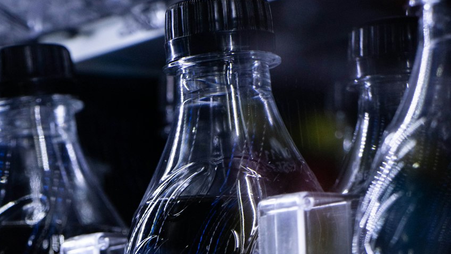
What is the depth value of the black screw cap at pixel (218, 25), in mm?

526mm

